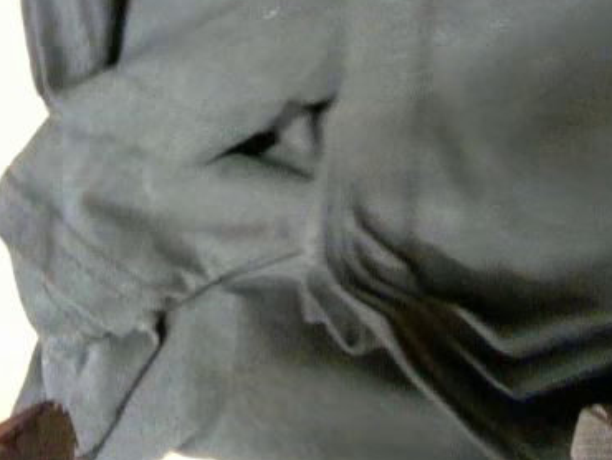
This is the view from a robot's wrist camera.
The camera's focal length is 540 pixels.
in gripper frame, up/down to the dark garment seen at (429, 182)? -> Up 0.8 inches
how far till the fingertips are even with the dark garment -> 3.1 inches
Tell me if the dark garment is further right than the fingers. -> Yes
